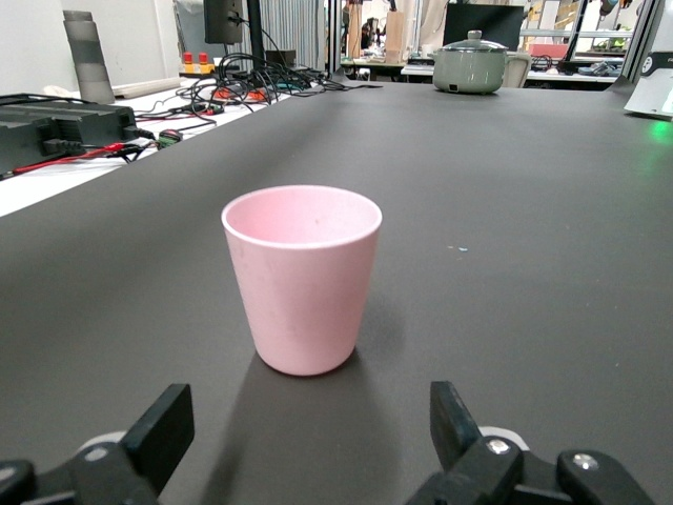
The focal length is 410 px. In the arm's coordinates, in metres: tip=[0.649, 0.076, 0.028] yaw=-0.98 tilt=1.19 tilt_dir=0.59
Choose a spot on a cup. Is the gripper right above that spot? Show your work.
Cup: pixel (303, 276)
Spot straight below the gripper: (316, 450)
Offset right in the picture: about -0.005 m
Offset up in the picture: about 0.032 m
Picture right, in the arm's axes = (cos(yaw), sin(yaw)) = (cos(-0.98), sin(-0.98)) = (0.557, -0.830)
Picture up, in the arm's axes = (-sin(yaw), cos(yaw)) = (0.830, 0.557)
Move = offset right * picture right + offset up * picture up = -0.005 * (0.557, -0.830) + 0.032 * (0.830, 0.557) = (0.024, 0.022) m
Target = tip + move = (0.649, 0.076) + (0.024, 0.022) = (0.673, 0.098) m
Distance to move = sqrt(0.024^2 + 0.022^2) = 0.033 m
Lined up (within 0.02 m)? 0.033 >= 0.02, so no
